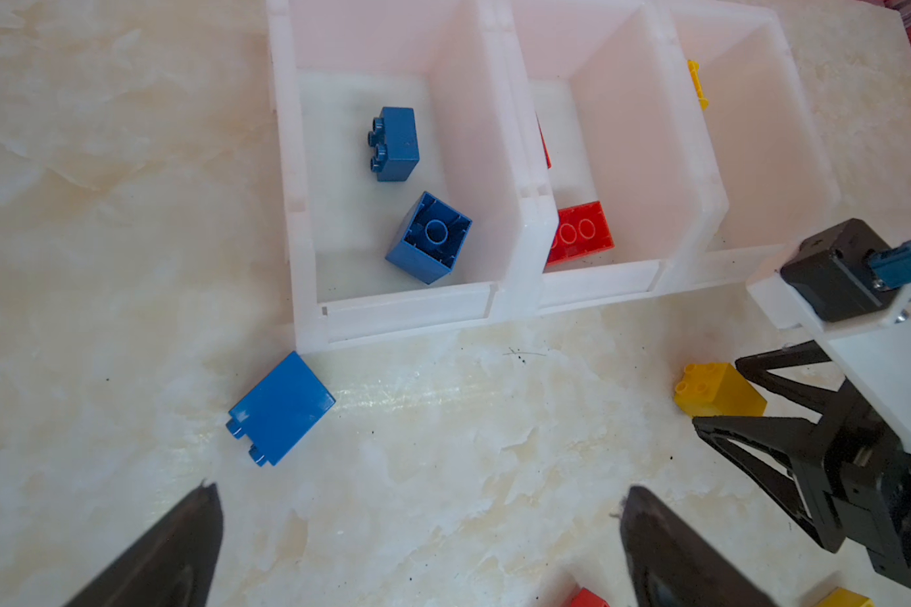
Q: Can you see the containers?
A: Yes.
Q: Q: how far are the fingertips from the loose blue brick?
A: 0.134 m.
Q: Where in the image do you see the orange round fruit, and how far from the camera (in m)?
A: I don't see any orange round fruit in this image.
